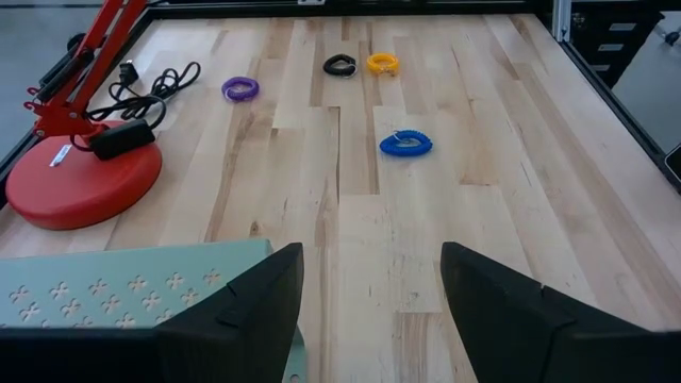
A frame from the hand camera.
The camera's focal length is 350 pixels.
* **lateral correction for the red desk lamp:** 285 millimetres to the left.
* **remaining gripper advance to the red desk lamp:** 248 millimetres.
